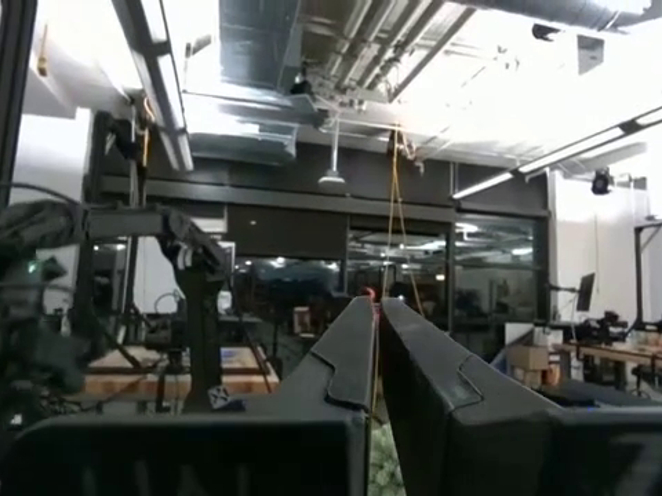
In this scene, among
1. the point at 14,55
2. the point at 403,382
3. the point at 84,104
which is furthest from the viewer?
the point at 84,104

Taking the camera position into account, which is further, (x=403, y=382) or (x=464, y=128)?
(x=464, y=128)

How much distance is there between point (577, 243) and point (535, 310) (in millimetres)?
898

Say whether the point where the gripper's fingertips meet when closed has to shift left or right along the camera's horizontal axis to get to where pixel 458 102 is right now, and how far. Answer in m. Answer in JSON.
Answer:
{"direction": "right", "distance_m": 1.162}

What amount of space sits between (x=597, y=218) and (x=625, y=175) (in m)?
0.569

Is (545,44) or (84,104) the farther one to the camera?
(84,104)

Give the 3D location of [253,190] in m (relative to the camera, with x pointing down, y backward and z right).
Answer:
(-0.648, -5.118, -0.878)

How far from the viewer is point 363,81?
390.7 centimetres

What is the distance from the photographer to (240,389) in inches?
70.26

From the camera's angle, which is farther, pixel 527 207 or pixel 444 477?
pixel 527 207

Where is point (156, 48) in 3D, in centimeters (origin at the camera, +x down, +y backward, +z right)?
(-110.7, -250.4, -96.8)

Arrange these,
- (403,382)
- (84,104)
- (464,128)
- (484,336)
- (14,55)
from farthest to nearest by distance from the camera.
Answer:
(484,336)
(464,128)
(84,104)
(14,55)
(403,382)

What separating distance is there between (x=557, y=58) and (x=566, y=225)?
2179 mm

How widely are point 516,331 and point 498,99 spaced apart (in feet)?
8.607

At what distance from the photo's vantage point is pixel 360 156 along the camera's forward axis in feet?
17.393

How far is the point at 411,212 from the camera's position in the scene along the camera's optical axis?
524.7 cm

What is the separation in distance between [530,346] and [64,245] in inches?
212.98

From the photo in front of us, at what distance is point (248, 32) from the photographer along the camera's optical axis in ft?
9.675

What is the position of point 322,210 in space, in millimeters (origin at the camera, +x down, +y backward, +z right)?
(-433, -5153, -100)

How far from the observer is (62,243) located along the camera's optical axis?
49.8cm

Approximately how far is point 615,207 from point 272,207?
145.20 inches

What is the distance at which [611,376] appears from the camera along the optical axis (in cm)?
352.6

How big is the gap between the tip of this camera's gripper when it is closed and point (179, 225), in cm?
60.1

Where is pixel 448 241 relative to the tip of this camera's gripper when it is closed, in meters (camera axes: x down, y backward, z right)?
(-0.092, -5.125, 1.364)

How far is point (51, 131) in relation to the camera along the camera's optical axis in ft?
11.932

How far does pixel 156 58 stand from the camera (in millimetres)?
2584

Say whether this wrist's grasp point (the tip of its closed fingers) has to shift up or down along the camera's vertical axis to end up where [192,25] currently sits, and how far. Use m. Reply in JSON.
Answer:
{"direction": "up", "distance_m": 1.610}
